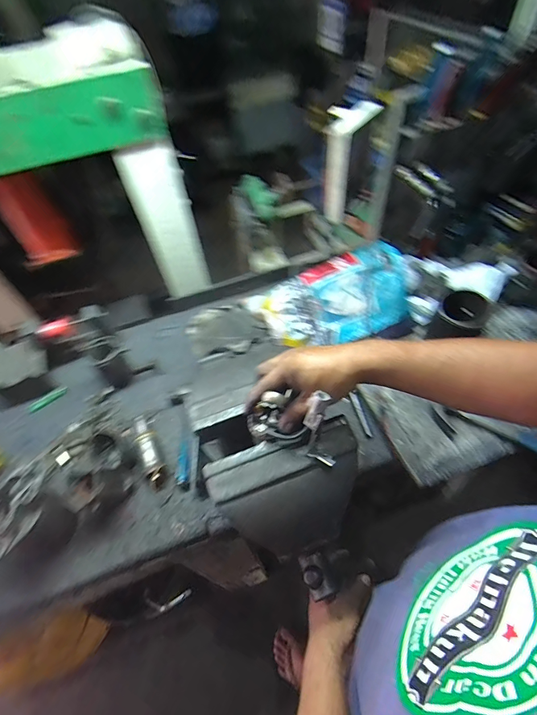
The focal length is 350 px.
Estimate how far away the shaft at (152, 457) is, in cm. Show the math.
Edge pixels: (136, 417), (161, 488)
Real size ≈ 15.7 cm
Apparent size = √((161 - 136)² + (488 - 417)²) = 75 px
Depth = focal length × real size / apparent size = 350 × 15.7 / 75 = 73.3 cm
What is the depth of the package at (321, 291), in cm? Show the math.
Edge pixels: (255, 315), (406, 261)
Real size ≈ 37.4 cm
Apparent size = √((406 - 255)² + (315 - 261)²) = 160 px
Depth = focal length × real size / apparent size = 350 × 37.4 / 160 = 81.8 cm
